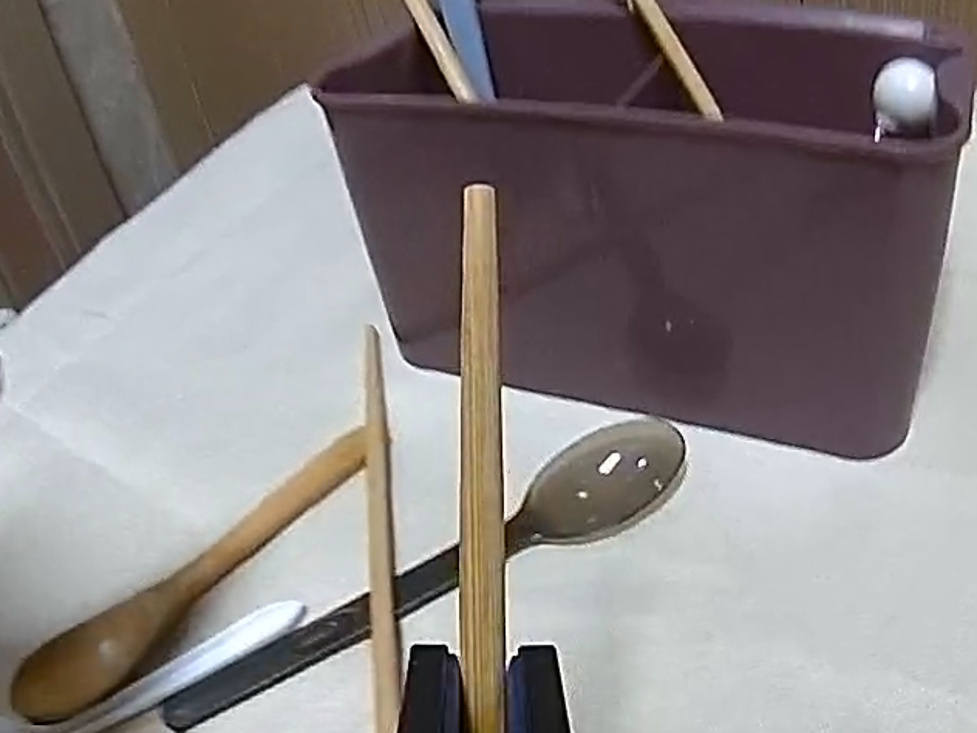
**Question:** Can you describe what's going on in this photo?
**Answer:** A gripper holds a wooden stick upright above a pale cloth where a few utensils lie in front of a dark purplish bin with more items in it.

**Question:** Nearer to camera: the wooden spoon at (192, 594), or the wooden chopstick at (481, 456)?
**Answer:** The wooden chopstick

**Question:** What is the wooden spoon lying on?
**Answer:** A pale, off-white cloth-like surface.

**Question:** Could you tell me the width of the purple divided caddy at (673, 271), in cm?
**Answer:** 11 centimetres

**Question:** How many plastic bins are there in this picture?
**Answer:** There is one plastic bin.

